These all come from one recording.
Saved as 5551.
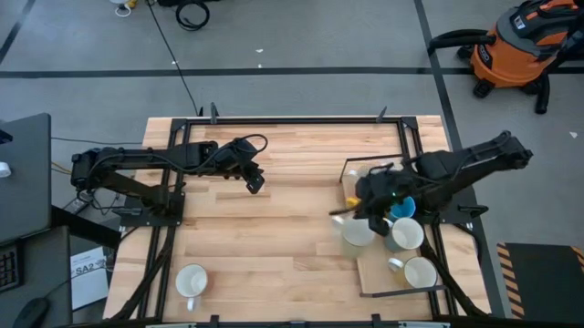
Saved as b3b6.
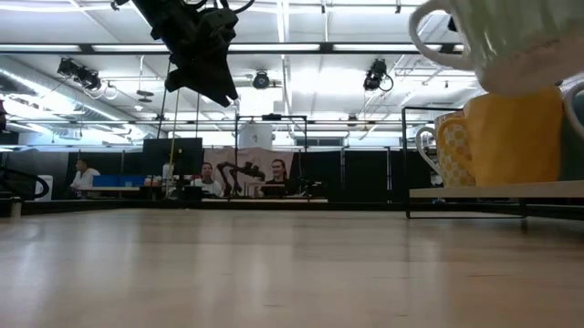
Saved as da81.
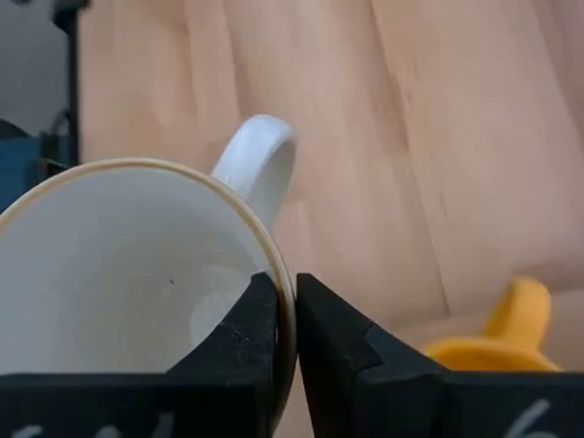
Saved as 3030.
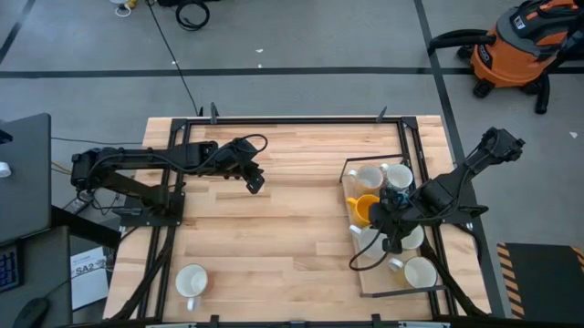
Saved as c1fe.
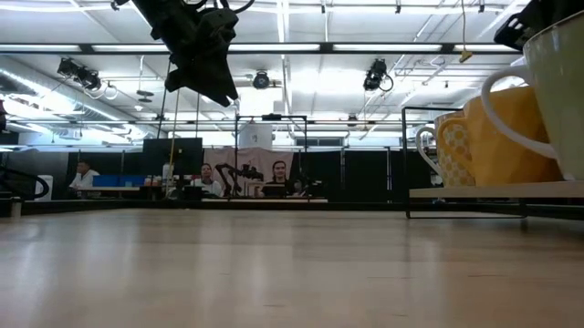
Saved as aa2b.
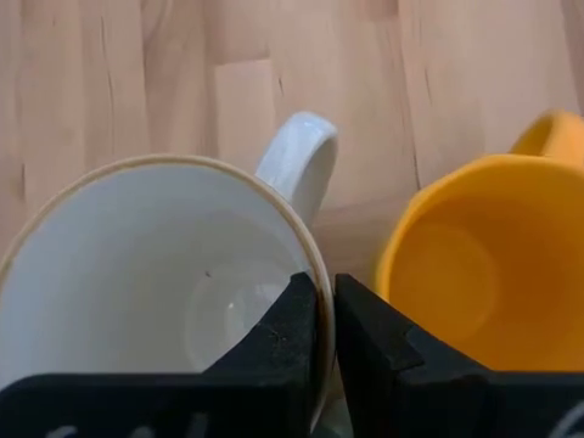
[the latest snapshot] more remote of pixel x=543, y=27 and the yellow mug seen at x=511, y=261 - pixel x=543, y=27
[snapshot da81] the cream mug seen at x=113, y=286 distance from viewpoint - 0.131 m
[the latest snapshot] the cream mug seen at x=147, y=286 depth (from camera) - 0.135 m
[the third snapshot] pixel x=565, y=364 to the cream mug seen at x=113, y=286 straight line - 0.248 m
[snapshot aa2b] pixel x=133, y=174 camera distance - 0.112 m
